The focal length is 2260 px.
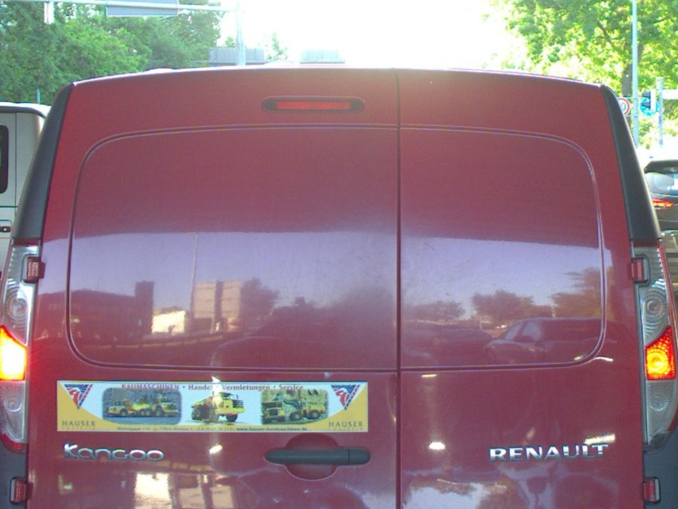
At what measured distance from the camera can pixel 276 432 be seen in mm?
5078

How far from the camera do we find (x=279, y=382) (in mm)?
5062

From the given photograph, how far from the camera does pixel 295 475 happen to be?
5105 mm

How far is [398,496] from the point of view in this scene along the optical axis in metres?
5.06

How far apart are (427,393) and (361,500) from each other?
286 mm

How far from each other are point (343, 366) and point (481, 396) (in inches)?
12.5

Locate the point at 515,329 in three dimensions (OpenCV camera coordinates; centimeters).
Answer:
(40, 17, 510)

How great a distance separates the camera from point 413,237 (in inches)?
200

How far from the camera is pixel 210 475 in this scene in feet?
16.7

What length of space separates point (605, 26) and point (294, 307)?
67.9 meters

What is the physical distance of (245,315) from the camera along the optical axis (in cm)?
507

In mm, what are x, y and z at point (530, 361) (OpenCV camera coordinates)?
(433, 240, 5101)

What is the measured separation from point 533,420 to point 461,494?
0.76 feet

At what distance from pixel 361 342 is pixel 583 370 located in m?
0.51

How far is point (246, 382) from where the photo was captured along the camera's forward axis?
16.7 feet

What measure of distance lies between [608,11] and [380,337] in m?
68.0

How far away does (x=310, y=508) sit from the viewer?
507 centimetres

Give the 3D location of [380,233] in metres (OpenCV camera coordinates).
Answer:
(0.09, -0.05, 5.10)
